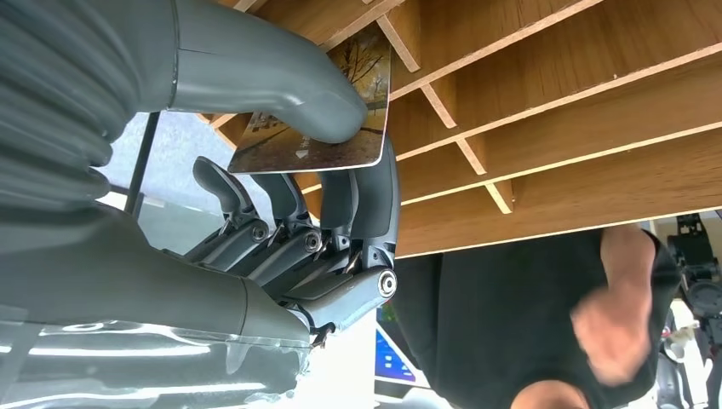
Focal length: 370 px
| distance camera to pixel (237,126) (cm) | 16.0 |
